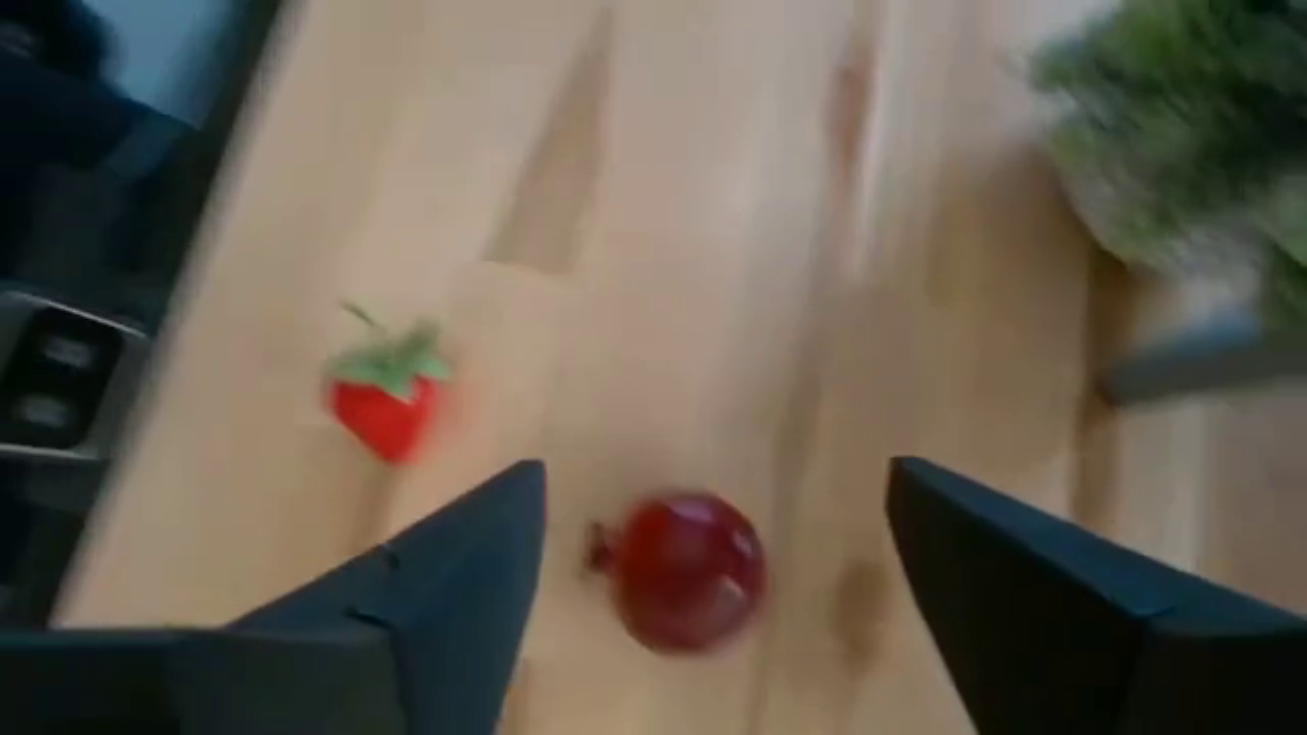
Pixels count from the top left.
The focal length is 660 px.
To bring the strawberry @ [382, 401] to the dark red pomegranate, should the robot move it toward the left or the right side of the image? right
Given a maximum jaw aperture of 0.02 meters, is the dark red pomegranate too wide to be grasped between the jaws? yes
To get the strawberry @ [382, 401] to the dark red pomegranate, which way does it have to go in the frame: down or up? down
